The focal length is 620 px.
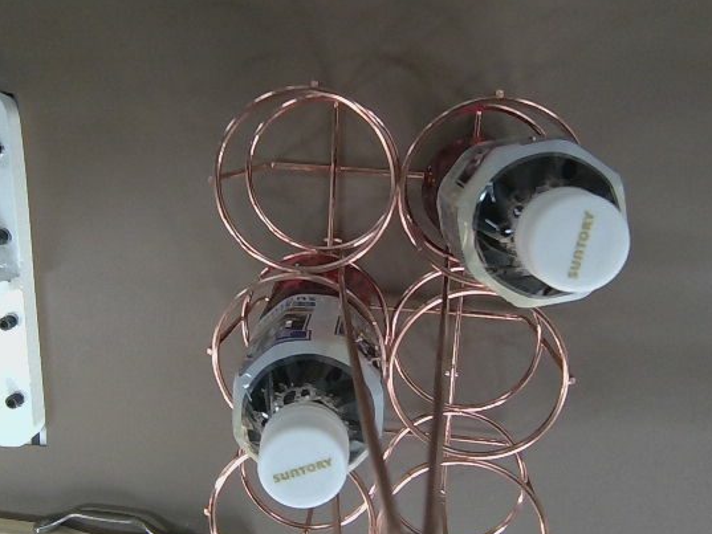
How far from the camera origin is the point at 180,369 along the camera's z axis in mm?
436

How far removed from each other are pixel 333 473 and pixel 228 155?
249 millimetres

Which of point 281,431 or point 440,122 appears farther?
point 440,122

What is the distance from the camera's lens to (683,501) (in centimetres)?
41.3

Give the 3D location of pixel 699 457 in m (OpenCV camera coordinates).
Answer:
(0.225, 0.125, 0.405)

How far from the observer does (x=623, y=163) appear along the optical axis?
372mm

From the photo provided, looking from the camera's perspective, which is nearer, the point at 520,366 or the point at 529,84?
the point at 529,84

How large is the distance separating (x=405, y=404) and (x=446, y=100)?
0.20 metres

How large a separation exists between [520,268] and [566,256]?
0.092ft

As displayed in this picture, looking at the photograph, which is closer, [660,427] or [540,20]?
[540,20]

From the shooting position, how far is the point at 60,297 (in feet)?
1.43

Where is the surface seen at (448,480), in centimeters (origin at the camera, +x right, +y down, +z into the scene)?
(6.4, 14.8, 43.1)

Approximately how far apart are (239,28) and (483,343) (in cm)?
25.5

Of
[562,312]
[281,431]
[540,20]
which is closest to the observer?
[281,431]

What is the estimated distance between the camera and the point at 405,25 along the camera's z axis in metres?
0.37

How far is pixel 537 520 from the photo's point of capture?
1.411 ft

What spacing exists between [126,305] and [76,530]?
0.607ft

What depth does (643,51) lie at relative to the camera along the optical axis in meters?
0.36

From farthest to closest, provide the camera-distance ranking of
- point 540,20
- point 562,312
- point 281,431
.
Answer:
point 562,312 > point 540,20 > point 281,431

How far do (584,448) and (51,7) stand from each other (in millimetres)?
453

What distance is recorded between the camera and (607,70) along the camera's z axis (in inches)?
14.25

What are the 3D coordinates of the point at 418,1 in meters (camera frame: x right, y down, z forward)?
(0.037, -0.159, 0.366)

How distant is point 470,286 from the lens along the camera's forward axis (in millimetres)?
397
